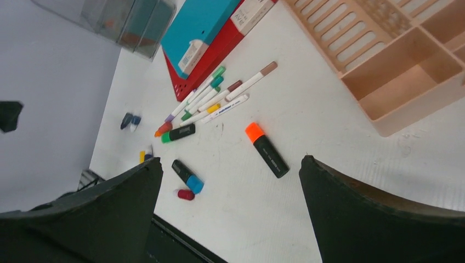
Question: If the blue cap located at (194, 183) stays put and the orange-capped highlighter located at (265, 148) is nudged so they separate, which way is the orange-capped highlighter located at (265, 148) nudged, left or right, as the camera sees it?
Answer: right

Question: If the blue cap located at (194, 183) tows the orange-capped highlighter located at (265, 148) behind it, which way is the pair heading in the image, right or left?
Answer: left

